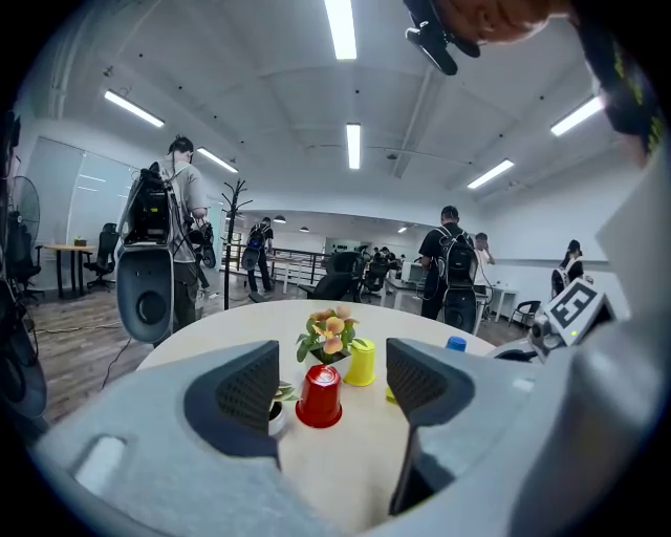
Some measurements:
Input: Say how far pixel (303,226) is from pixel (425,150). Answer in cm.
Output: about 386.7 centimeters
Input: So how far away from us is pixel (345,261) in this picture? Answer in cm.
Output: about 95.4 centimeters
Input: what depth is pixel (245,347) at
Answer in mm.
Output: about 71 millimeters
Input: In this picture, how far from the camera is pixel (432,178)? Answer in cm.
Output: about 359.1 centimeters
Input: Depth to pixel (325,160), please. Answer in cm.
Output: about 381.1 centimeters
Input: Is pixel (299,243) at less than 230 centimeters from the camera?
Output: no
